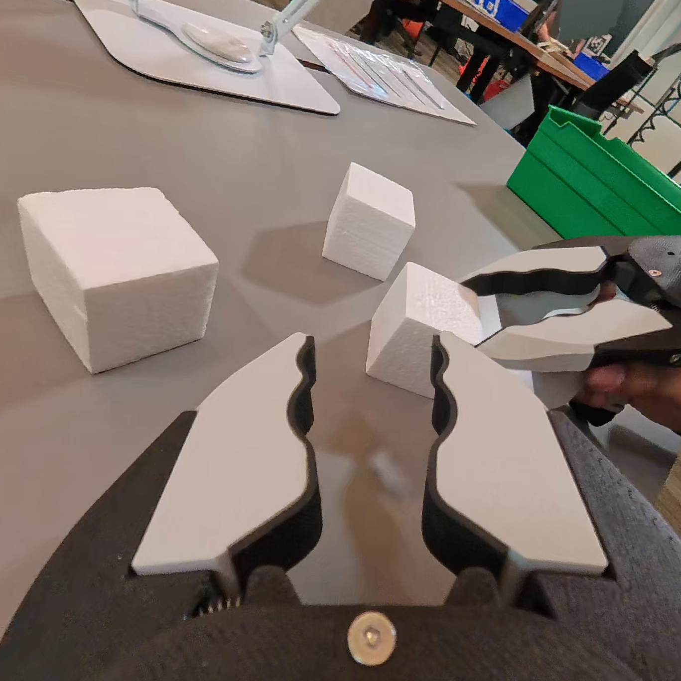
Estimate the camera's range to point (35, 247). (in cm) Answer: Somewhere near 16.1 cm.
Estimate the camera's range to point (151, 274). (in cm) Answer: Somewhere near 15.3 cm.
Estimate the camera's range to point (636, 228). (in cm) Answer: Somewhere near 44.7 cm.
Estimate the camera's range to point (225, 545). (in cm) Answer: Somewhere near 6.5 cm.
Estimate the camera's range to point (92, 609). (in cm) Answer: Somewhere near 5.8 cm.
